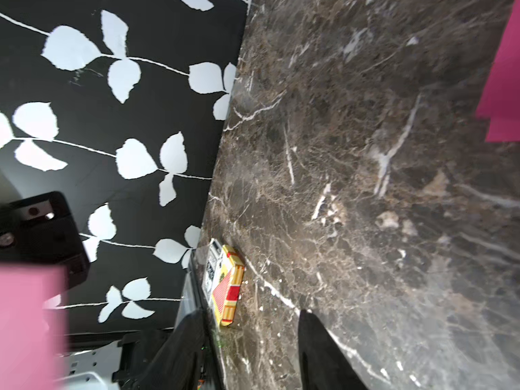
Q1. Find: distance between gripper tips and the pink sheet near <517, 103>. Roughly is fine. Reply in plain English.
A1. About 16 cm from the pink sheet near <517, 103>.

